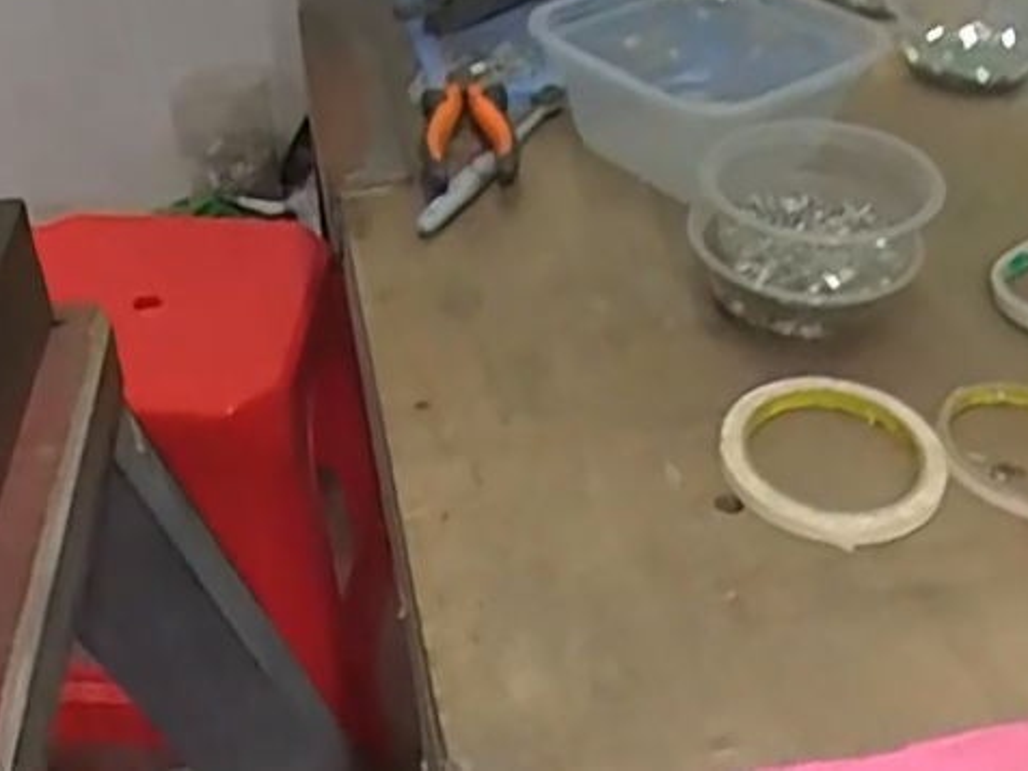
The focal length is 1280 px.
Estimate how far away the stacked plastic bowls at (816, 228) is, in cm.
65.0
